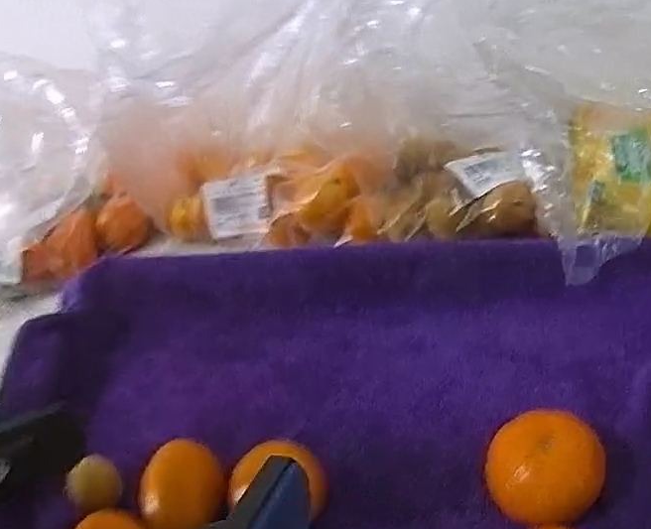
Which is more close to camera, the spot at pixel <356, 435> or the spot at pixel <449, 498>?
the spot at pixel <449, 498>
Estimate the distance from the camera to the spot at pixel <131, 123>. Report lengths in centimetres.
30 centimetres
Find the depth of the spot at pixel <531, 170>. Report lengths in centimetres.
25 centimetres
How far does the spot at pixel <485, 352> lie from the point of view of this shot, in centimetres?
27 centimetres
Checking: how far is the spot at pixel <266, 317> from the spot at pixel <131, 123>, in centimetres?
12 centimetres
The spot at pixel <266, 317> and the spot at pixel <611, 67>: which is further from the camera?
the spot at pixel <266, 317>
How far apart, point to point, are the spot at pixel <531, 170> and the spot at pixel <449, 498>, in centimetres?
14 centimetres
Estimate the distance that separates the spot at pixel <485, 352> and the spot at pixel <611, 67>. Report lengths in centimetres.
14 centimetres
